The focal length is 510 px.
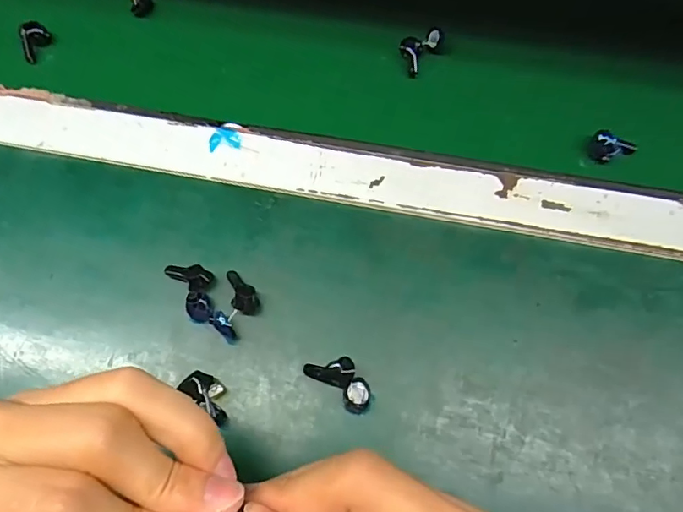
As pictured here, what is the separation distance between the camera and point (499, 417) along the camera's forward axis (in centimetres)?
29.4

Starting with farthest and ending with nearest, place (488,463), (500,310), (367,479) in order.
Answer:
(500,310) → (488,463) → (367,479)

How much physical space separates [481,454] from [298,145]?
223mm

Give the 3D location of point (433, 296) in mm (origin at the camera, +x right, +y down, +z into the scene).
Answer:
(55, 25, 314)

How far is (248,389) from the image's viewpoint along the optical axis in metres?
0.293

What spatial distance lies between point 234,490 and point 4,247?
253 millimetres

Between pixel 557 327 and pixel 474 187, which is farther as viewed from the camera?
pixel 474 187

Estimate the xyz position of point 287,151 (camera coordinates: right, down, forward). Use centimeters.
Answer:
(-3.7, -7.2, 34.9)

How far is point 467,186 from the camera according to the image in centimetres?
34.3

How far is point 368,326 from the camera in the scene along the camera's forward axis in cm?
30.7

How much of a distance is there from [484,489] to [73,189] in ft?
1.022

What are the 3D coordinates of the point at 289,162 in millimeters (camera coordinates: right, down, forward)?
(-36, -64, 346)

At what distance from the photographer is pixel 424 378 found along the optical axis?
0.300 m

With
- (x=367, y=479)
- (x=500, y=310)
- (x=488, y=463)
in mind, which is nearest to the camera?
(x=367, y=479)

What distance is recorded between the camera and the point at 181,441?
16.2 centimetres

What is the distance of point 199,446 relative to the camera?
0.165 meters

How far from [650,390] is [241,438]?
0.763ft

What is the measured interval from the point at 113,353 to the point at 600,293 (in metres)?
0.296

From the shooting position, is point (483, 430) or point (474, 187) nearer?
point (483, 430)

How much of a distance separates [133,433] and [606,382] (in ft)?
0.858

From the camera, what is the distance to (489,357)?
1.002ft

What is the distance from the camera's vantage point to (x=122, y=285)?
307 mm

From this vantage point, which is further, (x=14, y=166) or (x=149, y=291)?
(x=14, y=166)
